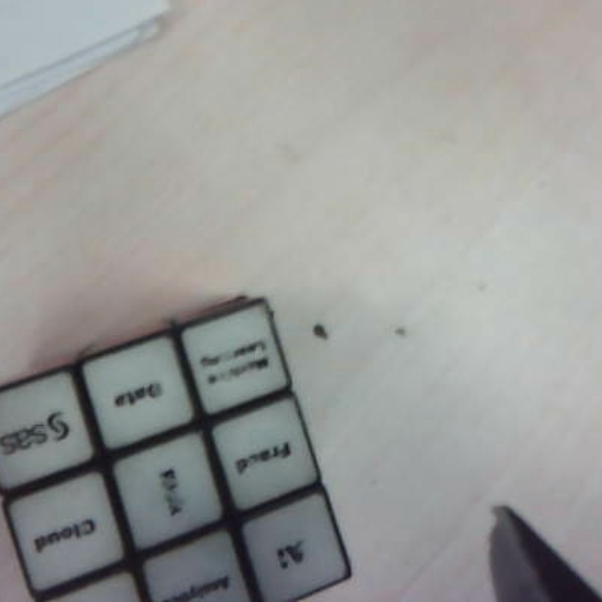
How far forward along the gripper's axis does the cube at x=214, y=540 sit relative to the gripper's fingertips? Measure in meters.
around 0.021 meters
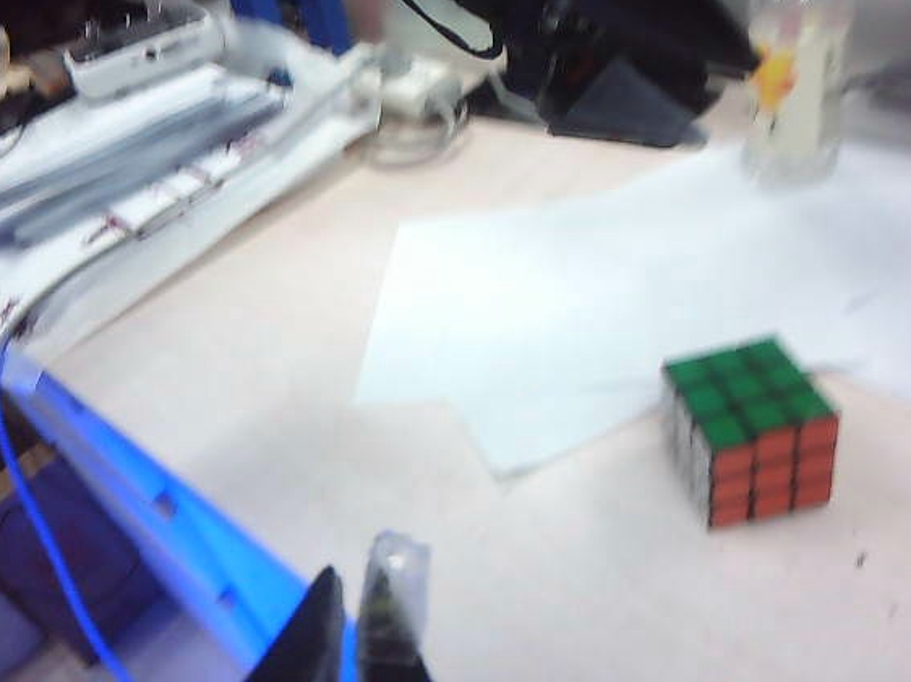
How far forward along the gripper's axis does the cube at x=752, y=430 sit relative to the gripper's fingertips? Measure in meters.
around 0.183 meters
